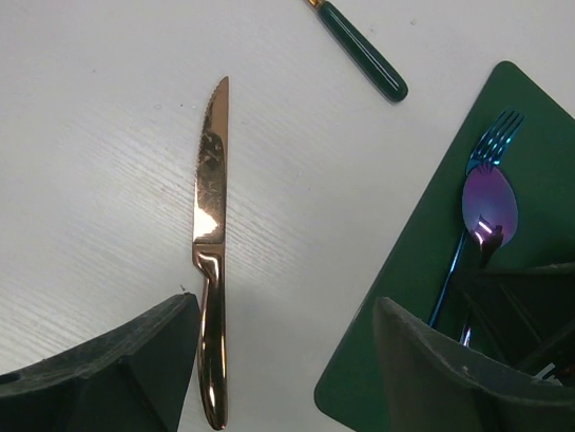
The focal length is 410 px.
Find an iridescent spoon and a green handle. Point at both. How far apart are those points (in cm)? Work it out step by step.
Iridescent spoon: at (489, 200), depth: about 29.2 cm
Green handle: at (371, 62), depth: about 27.8 cm
Gap in the image plane: about 12.5 cm
Depth gap = 29.2 - 27.8 = 1.4 cm
Straight-line distance = sqrt(gap in the image plane^2 + depth gap^2) = sqrt(12.5^2 + 1.4^2) = 12.6 cm
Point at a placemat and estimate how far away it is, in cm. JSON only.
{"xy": [571, 185], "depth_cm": 33.0}
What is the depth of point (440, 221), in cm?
29.8
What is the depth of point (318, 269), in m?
0.275
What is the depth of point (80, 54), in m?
0.238
